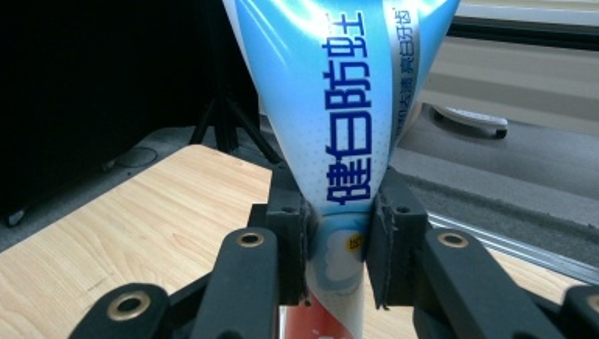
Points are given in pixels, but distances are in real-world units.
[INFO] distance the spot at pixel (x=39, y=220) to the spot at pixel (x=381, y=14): 1768 mm
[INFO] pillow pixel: Not in this picture
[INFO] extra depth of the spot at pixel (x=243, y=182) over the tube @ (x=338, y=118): 456 mm
